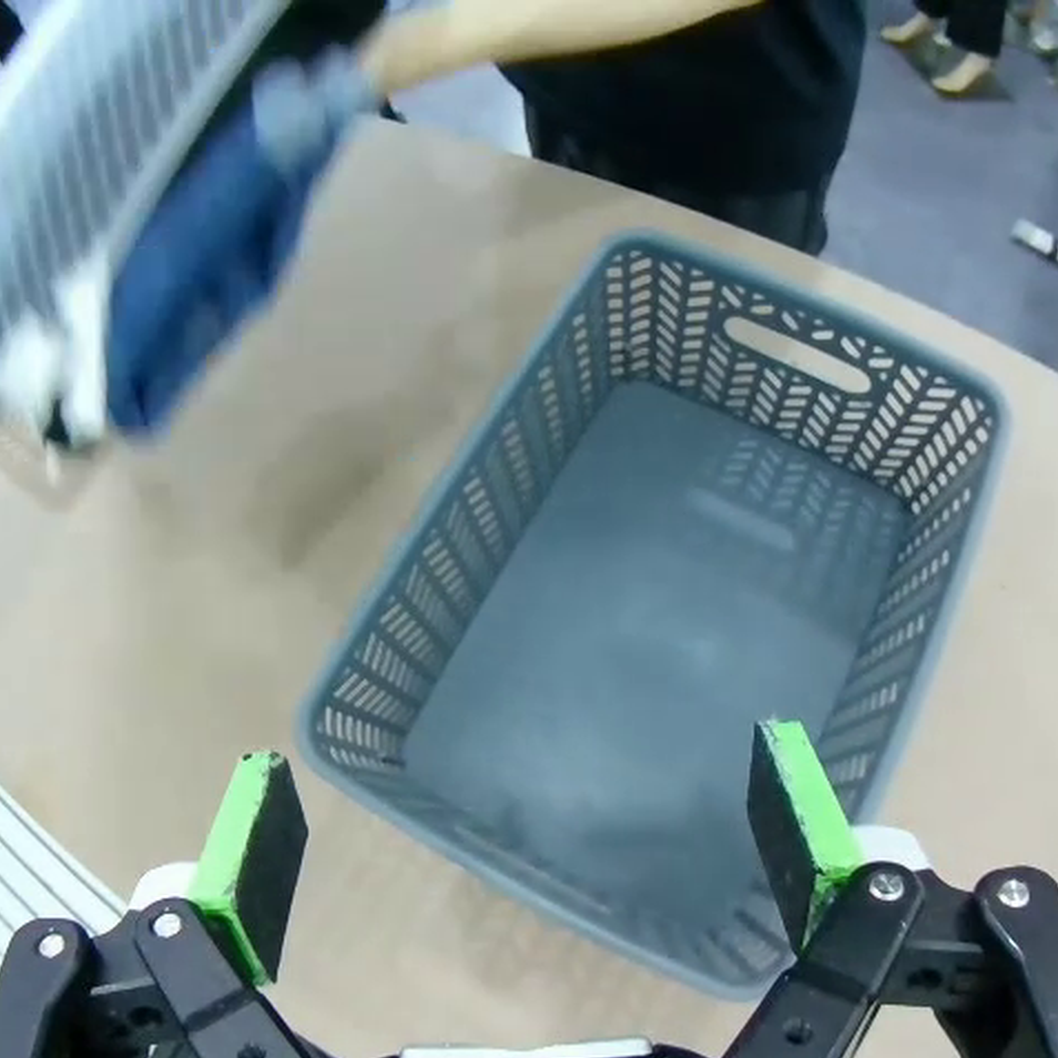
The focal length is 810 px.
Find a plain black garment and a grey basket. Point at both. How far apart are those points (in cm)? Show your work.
Plain black garment: pixel (730, 105), depth ≈ 57.8 cm
Grey basket: pixel (686, 542), depth ≈ 46.0 cm
Difference across the image ≈ 36.2 cm
Depth difference = 57.8 − 46.0 = 11.8 cm
Total distance = √(difference across the image² + depth difference²) = √(36.2² + 11.8²) = 38.1 cm
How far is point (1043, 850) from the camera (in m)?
0.384
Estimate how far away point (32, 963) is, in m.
0.074
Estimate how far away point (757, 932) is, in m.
0.343
